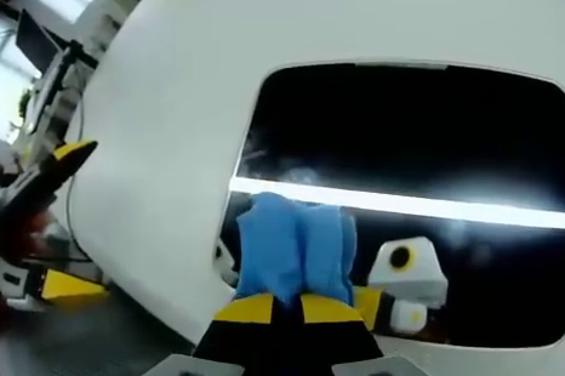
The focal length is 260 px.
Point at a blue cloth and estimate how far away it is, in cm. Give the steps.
Position in the image: (297, 244)
Edge pixels: (241, 247), (354, 250)
Apparent size = √((354 − 241)² + (250 − 247)²) = 113 px
Physical size ≈ 5.3 cm
Distance = focal length × physical size ÷ apparent size = 260 × 5.3 ÷ 113 = 12.2 cm
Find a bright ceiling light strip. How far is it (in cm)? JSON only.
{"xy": [375, 201], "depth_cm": 12.6}
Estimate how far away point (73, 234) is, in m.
0.31
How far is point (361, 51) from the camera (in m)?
0.16
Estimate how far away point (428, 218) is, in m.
0.11
